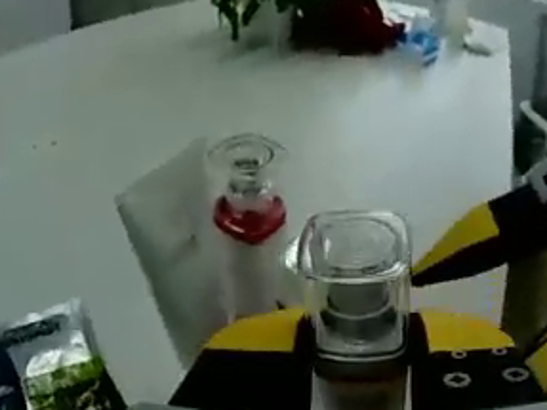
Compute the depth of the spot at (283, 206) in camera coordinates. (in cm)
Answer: 24.7
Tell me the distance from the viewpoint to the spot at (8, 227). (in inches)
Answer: 15.3
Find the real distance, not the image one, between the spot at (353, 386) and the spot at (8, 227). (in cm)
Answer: 43.2
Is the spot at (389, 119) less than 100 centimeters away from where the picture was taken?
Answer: yep
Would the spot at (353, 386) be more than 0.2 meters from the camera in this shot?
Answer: nope
